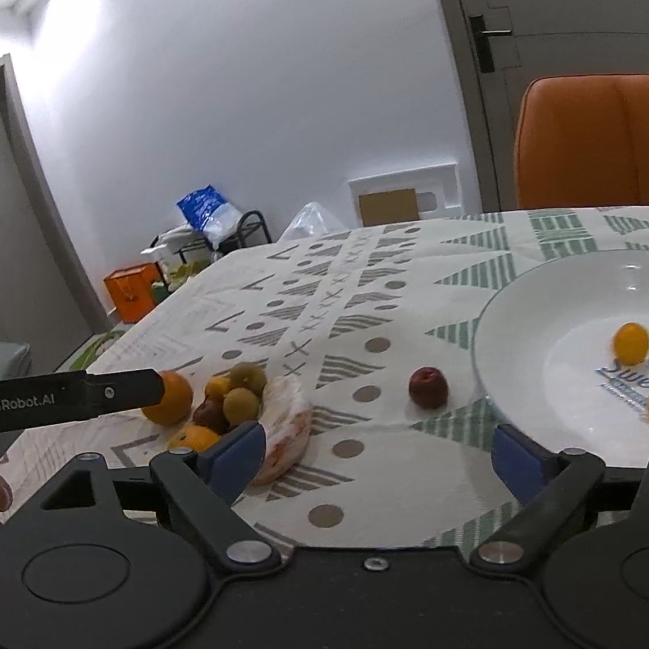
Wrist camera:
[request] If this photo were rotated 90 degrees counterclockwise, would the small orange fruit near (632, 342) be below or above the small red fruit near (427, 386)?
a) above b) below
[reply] a
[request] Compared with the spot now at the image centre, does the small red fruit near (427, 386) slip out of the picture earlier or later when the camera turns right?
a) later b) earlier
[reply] a
